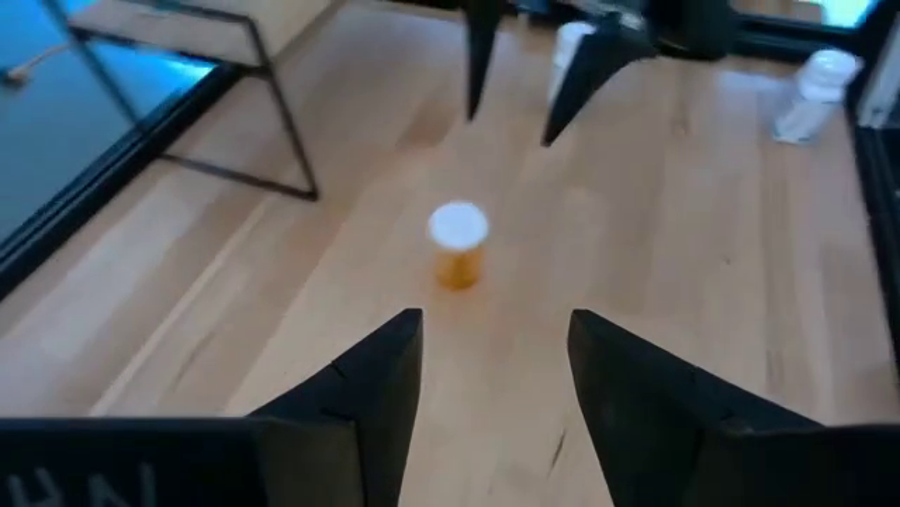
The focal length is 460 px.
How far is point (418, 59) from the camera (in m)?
0.597
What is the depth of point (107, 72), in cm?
41.8
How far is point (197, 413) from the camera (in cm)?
33.7
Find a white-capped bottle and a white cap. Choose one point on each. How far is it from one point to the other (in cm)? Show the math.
White-capped bottle: at (826, 75), depth ≈ 43.8 cm
White cap: at (457, 223), depth ≈ 35.2 cm
Difference in the image plane ≈ 38.9 cm
Depth difference = 43.8 - 35.2 = 8.6 cm
Distance = √(difference in the image plane² + depth difference²) = √(38.9² + 8.6²) = 39.8 cm
